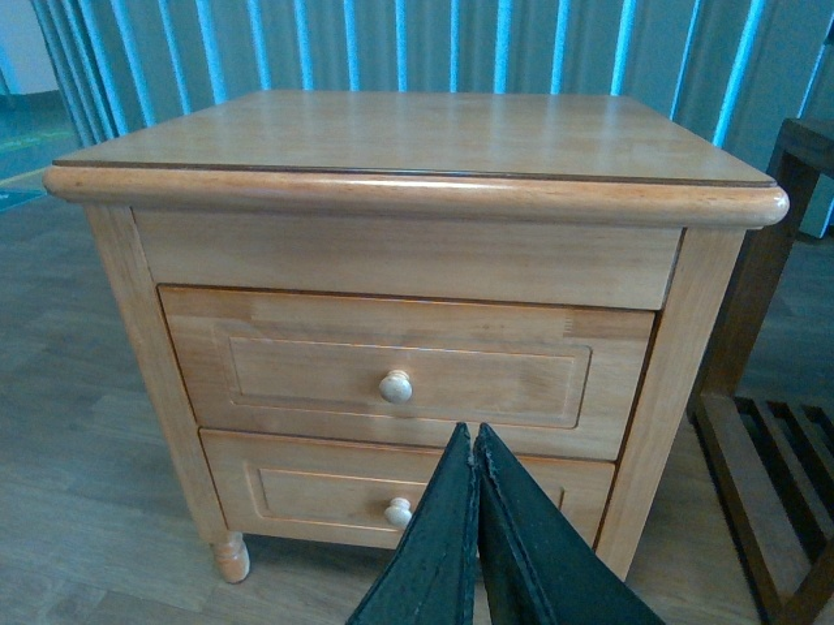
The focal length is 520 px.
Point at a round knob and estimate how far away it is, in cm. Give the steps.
Pixel: (394, 386)
Edge pixels: (385, 376), (408, 399)
Span in pixels = √((408 − 385)² + (399 − 376)²) = 33 px
Real span ≈ 2.6 cm
Depth = focal length × real span ÷ span in pixels = 520 × 2.6 ÷ 33 = 41.0 cm
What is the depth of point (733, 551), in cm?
64.3
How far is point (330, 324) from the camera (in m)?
0.395
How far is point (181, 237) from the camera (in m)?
0.365
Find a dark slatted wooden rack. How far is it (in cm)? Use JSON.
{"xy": [769, 470], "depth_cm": 72.3}
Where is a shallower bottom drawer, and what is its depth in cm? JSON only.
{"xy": [327, 495], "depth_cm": 50.3}
